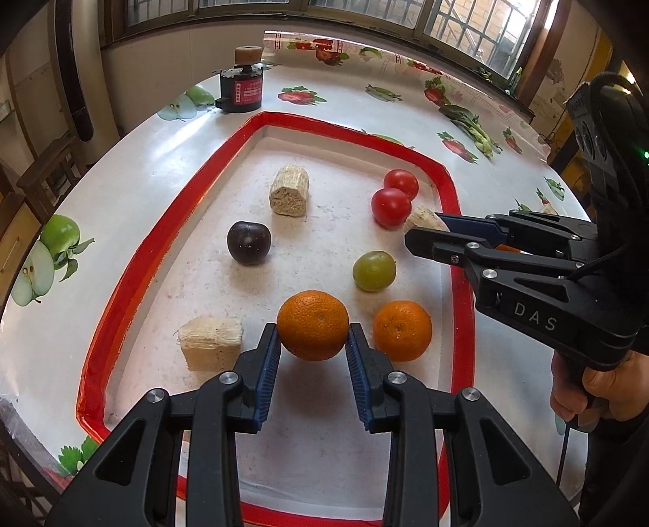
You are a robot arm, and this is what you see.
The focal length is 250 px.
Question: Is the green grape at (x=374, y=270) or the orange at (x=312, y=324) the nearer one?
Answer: the orange

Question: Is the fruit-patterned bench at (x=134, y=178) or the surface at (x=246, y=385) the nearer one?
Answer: the surface at (x=246, y=385)

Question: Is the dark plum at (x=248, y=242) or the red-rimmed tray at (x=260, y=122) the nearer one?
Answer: the dark plum

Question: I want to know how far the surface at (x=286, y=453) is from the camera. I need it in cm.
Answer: approx. 10.5 centimetres

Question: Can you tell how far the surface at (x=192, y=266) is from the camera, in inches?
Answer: approx. 6.0 inches

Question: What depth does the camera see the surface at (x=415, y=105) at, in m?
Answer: approx. 0.406 metres

